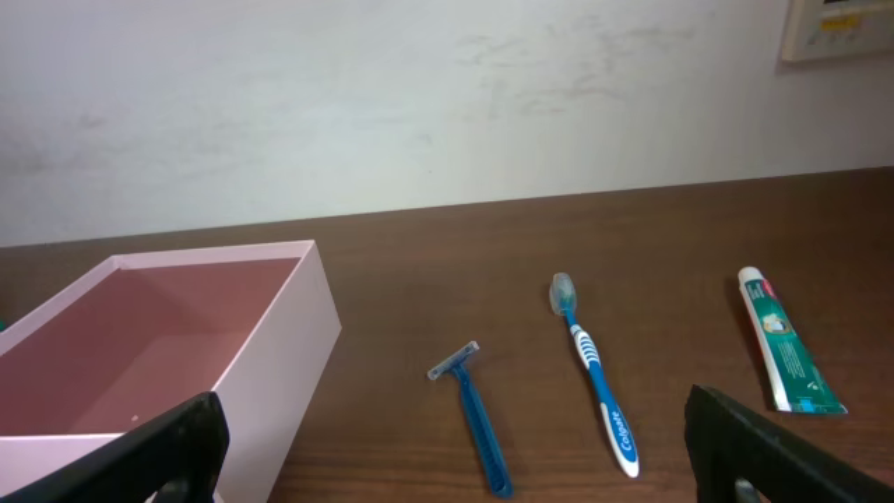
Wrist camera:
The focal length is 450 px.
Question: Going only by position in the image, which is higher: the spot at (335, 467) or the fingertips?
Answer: the fingertips

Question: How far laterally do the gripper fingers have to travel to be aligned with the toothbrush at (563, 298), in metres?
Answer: right: 0.101m

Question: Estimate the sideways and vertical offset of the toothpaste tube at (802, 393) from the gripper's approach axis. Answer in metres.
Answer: right: 0.220m, then down: 0.123m

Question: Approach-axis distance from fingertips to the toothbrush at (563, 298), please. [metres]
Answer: 0.262m

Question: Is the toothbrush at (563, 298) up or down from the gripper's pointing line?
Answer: down

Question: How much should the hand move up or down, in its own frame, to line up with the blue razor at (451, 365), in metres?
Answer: down: 0.152m

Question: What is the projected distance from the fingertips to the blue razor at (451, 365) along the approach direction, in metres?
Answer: 0.206m

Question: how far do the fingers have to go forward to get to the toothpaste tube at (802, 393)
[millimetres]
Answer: 144mm

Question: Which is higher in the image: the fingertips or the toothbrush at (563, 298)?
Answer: the toothbrush at (563, 298)

